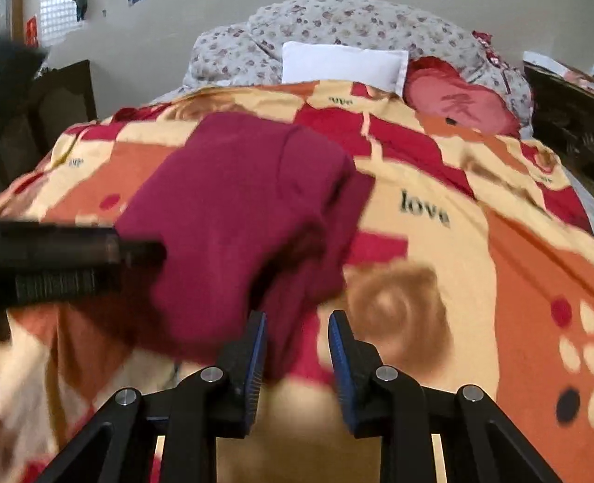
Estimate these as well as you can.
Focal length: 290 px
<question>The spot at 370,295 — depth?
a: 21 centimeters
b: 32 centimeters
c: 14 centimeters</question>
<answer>a</answer>
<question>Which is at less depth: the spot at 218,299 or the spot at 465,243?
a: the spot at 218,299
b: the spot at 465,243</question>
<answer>a</answer>
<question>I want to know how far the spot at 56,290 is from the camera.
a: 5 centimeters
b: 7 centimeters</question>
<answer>b</answer>
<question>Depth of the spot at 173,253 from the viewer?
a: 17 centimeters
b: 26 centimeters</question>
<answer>a</answer>
